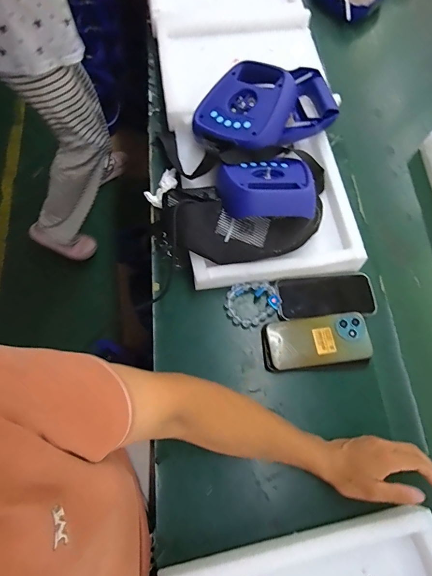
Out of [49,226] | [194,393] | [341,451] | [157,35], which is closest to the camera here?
[194,393]

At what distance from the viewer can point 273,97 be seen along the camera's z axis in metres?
0.609

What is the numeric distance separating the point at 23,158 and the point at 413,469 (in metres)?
1.828

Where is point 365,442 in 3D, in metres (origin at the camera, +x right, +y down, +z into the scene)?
(0.202, 0.211, 0.458)

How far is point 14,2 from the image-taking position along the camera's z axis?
2.423 ft

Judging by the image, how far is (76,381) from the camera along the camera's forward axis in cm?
25.4

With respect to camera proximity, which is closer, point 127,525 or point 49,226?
point 127,525

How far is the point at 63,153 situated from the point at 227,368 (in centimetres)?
89.0

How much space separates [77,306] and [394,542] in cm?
127.2

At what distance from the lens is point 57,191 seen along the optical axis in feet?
3.795

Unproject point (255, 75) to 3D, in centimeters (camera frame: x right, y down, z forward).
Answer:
(7.1, -38.3, 64.3)

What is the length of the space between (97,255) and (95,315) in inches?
9.61

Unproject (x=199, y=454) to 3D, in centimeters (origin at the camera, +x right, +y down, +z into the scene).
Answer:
(-2.3, 23.9, 47.8)

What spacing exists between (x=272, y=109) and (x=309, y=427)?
0.523m

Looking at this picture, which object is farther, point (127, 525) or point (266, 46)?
point (266, 46)

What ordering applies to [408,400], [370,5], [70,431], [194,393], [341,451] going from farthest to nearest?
[370,5], [408,400], [341,451], [194,393], [70,431]

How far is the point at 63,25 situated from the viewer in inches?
31.55

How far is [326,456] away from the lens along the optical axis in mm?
438

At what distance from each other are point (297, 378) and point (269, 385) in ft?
0.144

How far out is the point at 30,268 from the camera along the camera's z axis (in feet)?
4.342

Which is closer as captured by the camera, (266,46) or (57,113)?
(266,46)

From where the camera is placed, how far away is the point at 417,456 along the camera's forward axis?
17.29 inches

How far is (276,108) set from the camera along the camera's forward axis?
23.72 inches
